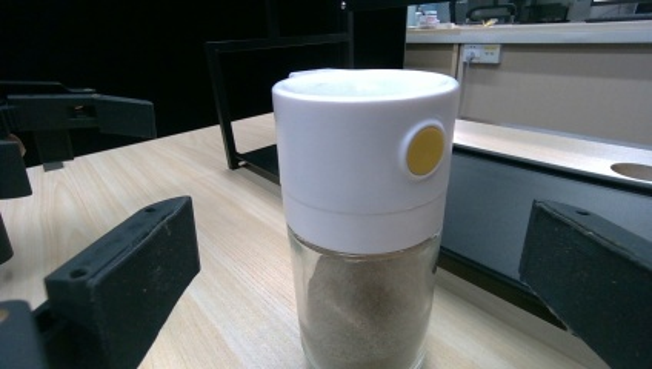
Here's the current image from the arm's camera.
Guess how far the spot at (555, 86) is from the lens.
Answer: 1327 mm.
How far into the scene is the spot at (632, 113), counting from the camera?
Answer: 1145 mm.
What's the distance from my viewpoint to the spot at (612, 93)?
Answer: 1182 mm.
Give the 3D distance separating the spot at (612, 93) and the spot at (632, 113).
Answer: 95 mm.
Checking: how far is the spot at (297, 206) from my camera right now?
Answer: 104 mm.
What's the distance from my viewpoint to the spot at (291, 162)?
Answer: 98 mm.
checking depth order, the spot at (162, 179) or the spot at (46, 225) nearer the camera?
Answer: The spot at (46, 225).
